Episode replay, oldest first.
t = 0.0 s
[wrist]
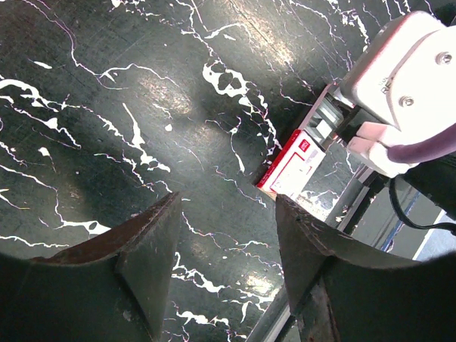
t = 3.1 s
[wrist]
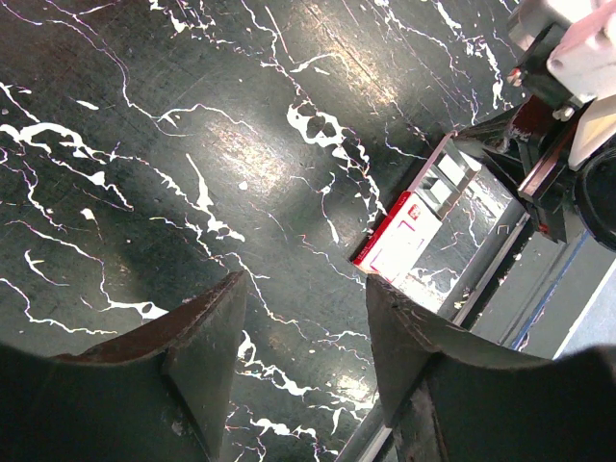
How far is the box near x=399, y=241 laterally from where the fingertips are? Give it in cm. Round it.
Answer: right: 7
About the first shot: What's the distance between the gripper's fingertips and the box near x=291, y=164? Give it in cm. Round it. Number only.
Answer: 14
